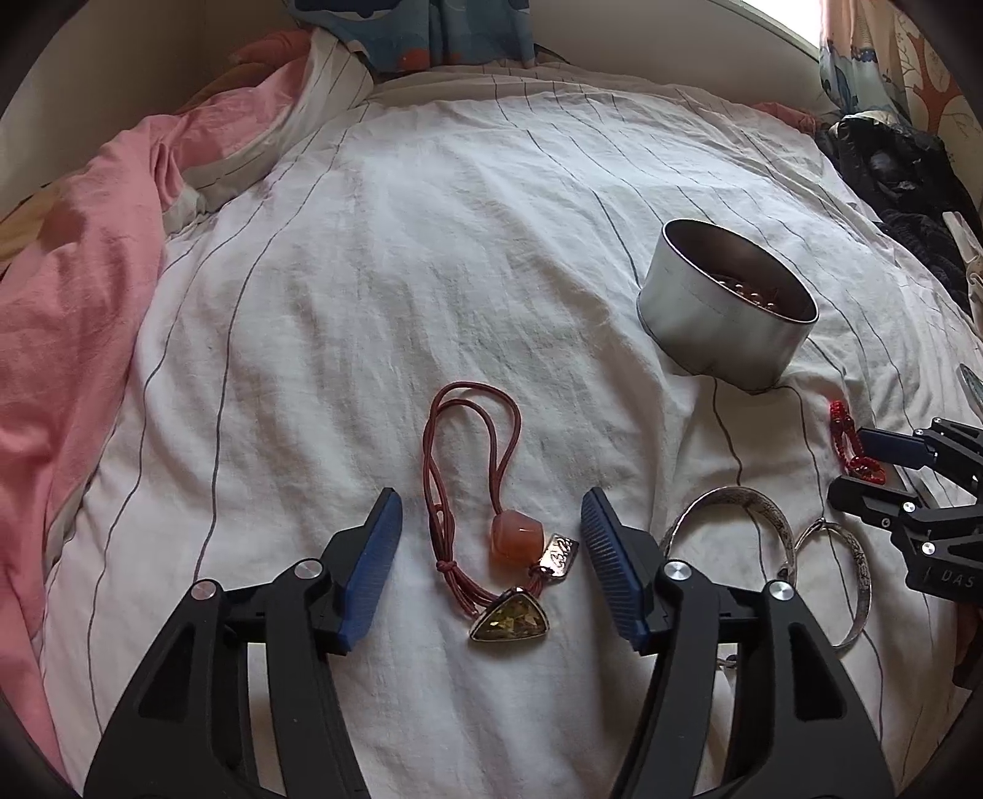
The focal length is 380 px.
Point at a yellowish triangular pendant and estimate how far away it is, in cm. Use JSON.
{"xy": [513, 617], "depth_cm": 9.1}
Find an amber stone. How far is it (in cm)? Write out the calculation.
Location: (516, 533)
Edges: (490, 531), (544, 544)
Apparent size = √((544 - 490)² + (544 - 531)²) = 56 px
True size ≈ 1.6 cm
Distance from the camera = focal length × true size / apparent size = 380 × 1.6 / 56 = 10.9 cm
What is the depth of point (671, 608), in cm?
6.4
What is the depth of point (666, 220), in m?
0.255
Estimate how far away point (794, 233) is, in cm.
25.1
